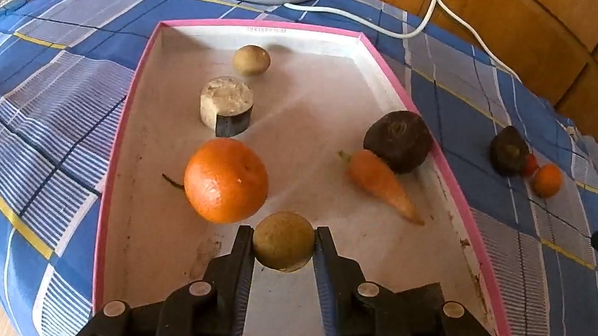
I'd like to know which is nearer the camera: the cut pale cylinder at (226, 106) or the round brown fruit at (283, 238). the round brown fruit
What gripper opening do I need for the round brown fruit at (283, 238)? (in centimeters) 2.3 cm
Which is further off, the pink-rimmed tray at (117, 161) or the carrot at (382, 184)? the carrot
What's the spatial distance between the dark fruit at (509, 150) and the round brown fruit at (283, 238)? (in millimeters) 251 mm
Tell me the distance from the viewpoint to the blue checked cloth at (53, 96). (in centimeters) 17.8 cm
